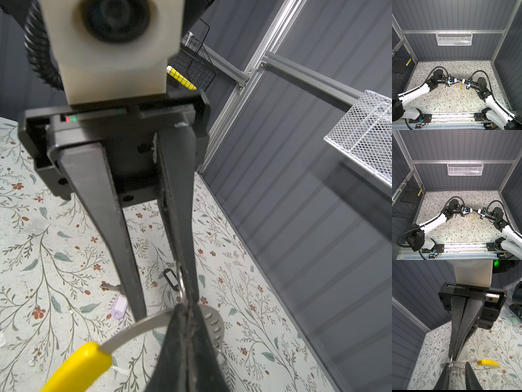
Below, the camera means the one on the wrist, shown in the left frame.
Prompt: Robot, how far forward along the gripper's axis is the lilac tag at (120, 308) from your fingertips (cm)? Round it. Number only.
Response: 18

Prompt: How far left or right of the fingertips is the black-rimmed tag at (171, 278) (cm)? Round it. Number only. Count left as positive.
Response: 3

Prompt: Should the end effector go left or right so it's aligned with the lilac tag at (120, 308)?
Response: left

